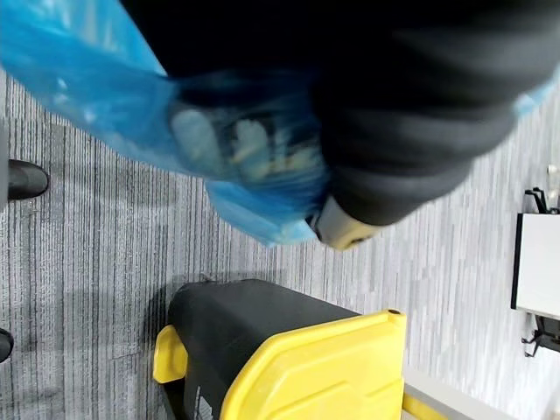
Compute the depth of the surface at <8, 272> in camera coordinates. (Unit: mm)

445

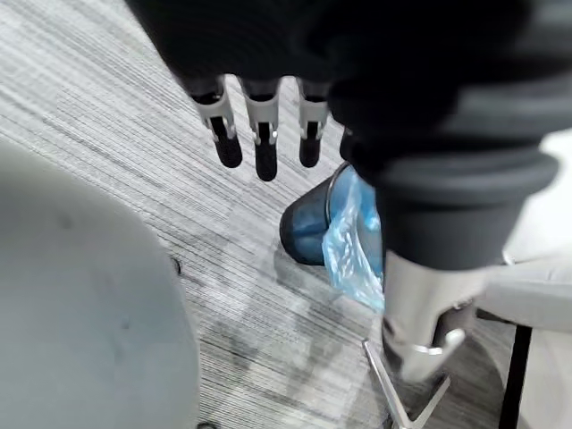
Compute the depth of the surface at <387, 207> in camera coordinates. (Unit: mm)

58

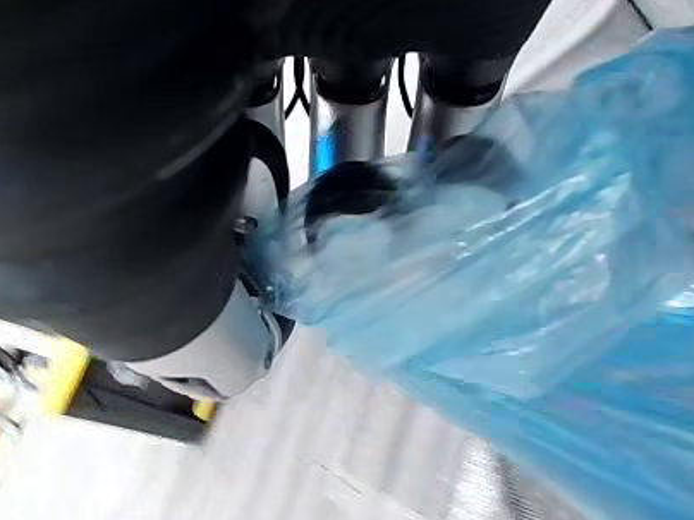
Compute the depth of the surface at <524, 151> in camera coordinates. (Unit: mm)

98

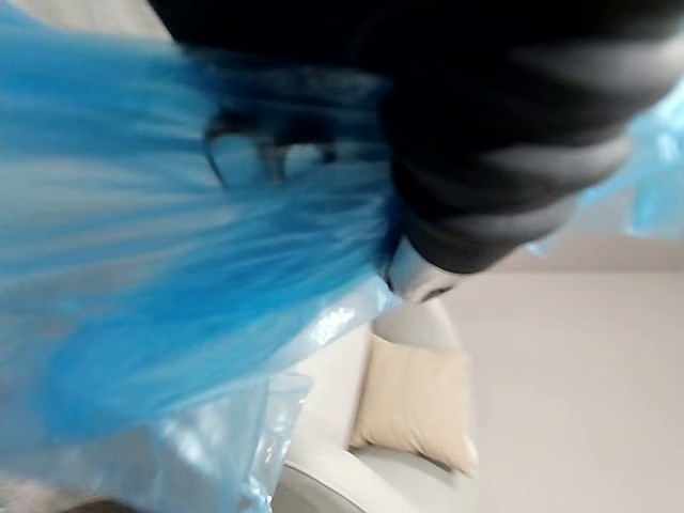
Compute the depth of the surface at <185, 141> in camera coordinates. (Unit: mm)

91

